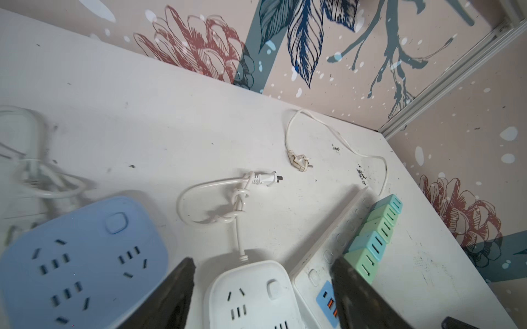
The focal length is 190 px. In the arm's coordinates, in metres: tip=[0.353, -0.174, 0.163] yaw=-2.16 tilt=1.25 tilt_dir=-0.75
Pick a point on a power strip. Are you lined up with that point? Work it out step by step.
Power strip: at (310, 277)
Going straight down, the gripper lands at: (202, 304)
Error right in the image ≈ 0.125 m
Error up in the image ≈ 0.029 m
Image right, in the arm's axes = (cos(yaw), sin(yaw)) = (cos(-2.16), sin(-2.16)) = (-0.556, -0.831)
Image up, in the arm's axes = (-sin(yaw), cos(yaw)) = (0.831, -0.556)
Move = error right × image right + error up × image up = 0.125 × (-0.556, -0.831) + 0.029 × (0.831, -0.556) = (-0.045, -0.120) m
Target = tip + move = (0.353, -0.174) + (-0.045, -0.120) = (0.308, -0.294) m
Distance to move = √((-0.045)² + (-0.120)²) = 0.128 m
Lined up (within 0.02 m)? 0.128 ≥ 0.02, so no
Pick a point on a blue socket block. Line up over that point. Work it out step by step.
Blue socket block: at (370, 241)
Going straight down, the gripper lands at: (202, 304)
Error right in the image ≈ 0.199 m
Error up in the image ≈ 0.066 m
Image right, in the arm's axes = (cos(yaw), sin(yaw)) = (cos(-2.16), sin(-2.16)) = (-0.556, -0.831)
Image up, in the arm's axes = (-sin(yaw), cos(yaw)) = (0.831, -0.556)
Move = error right × image right + error up × image up = 0.199 × (-0.556, -0.831) + 0.066 × (0.831, -0.556) = (-0.056, -0.202) m
Target = tip + move = (0.353, -0.174) + (-0.056, -0.202) = (0.297, -0.376) m
Distance to move = √((-0.056)² + (-0.202)²) = 0.210 m
Already lined up (within 0.02 m)? 0.210 ≥ 0.02, so no
